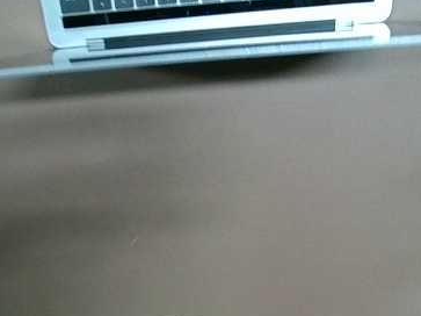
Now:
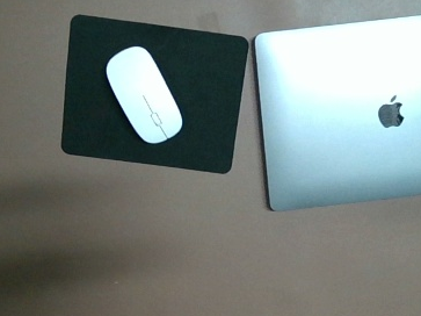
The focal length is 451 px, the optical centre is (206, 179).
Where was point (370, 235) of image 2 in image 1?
[194, 90]
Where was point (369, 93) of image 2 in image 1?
out of view
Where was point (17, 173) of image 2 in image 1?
out of view
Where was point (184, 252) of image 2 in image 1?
out of view
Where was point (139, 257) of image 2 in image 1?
out of view
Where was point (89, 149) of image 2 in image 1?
out of view
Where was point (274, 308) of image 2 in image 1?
[74, 183]
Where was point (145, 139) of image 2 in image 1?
out of view
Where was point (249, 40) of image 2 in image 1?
out of view
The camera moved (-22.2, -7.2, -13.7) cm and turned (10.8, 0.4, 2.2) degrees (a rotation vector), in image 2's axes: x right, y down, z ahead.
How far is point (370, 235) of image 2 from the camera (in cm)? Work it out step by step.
Same point in image 1: (194, 90)
Lens distortion: small
With the camera's turn undone = (194, 90) rotated by (-10.8, -0.4, -2.2) degrees = (189, 177)
Disparity in x = 189 - 370 = -181 px
Pixels from centre = 189 - 206 = -17 px
Depth = (focal length × move right - pixels from centre × move ahead) / disparity = (451 × (-22.2) - (-17) × (-13.7)) / (-181) = (-10012.2 - 232.9) / (-181) = -10245.1 / (-181) = 56.6 cm
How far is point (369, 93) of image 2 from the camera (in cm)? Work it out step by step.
Same point in image 1: out of view, so can't triangulate
Estimated depth ≈ 52.6 cm
